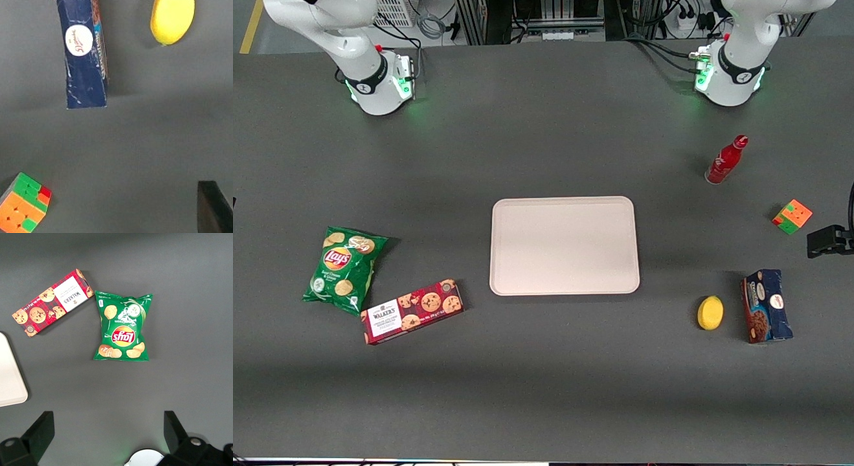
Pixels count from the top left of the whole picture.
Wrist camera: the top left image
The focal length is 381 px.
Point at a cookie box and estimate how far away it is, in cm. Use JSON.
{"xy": [79, 37], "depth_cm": 42.6}
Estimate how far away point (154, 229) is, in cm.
58.3
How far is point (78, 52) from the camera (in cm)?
42.9
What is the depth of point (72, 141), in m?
0.56
